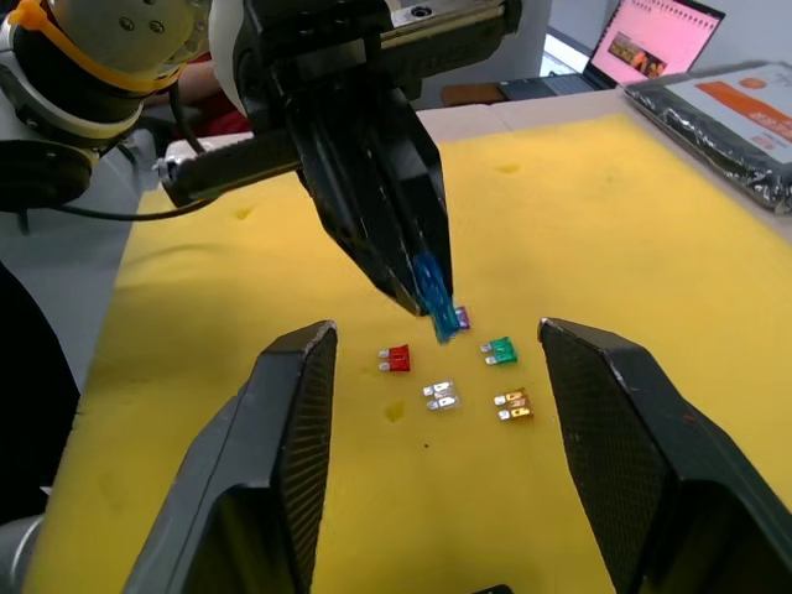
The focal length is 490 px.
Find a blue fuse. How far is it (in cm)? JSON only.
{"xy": [438, 303], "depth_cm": 10.7}
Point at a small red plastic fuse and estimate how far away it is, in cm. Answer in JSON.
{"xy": [397, 355], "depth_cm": 30.2}
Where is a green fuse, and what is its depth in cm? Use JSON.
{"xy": [501, 347], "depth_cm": 30.5}
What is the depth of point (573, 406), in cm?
9.0
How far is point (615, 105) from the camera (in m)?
0.601
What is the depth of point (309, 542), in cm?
7.3
